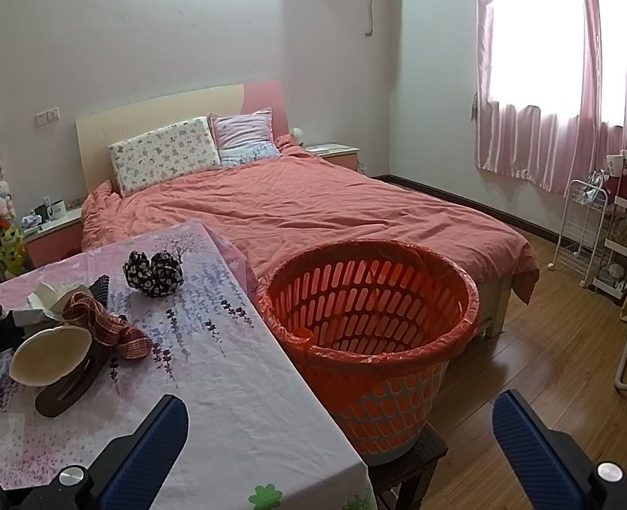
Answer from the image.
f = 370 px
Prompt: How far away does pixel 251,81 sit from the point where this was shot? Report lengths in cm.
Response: 256.2 centimetres

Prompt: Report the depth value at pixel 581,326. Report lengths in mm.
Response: 1407 millimetres

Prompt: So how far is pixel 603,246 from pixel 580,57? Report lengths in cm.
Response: 122.2 centimetres

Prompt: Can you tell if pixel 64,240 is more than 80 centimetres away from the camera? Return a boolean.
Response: true

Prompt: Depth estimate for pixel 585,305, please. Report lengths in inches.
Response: 61.1 inches

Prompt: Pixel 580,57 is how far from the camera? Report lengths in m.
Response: 1.619 metres

